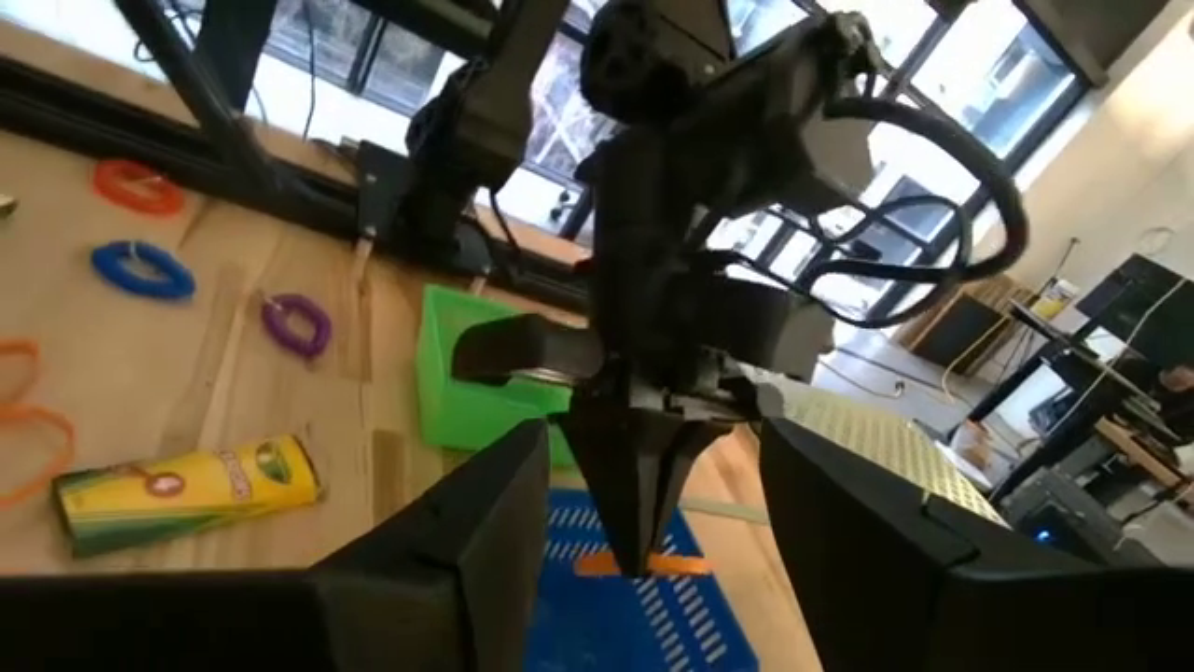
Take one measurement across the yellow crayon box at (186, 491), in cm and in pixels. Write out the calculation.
Real size ≈ 3.5 cm
Endpoints: (179, 457), (195, 530)
Size in pixels = √((195 - 179)² + (530 - 457)²) = 75 px
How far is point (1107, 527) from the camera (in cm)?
242.7
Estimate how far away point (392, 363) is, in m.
0.435
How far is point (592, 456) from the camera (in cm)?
27.7
